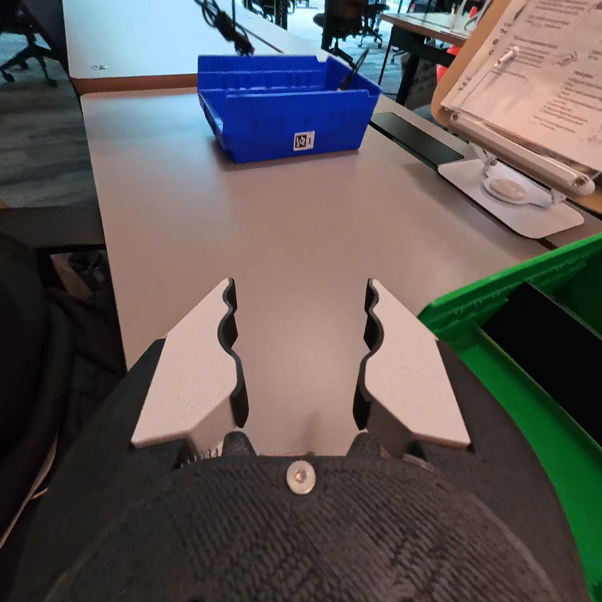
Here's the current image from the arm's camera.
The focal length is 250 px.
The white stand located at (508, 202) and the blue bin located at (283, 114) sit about 418 mm from each other.
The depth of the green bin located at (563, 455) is 220 mm.
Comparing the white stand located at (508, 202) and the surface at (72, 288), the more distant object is the surface at (72, 288).
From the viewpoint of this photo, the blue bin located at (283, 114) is 414 mm away.
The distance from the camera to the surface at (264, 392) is 232 mm.
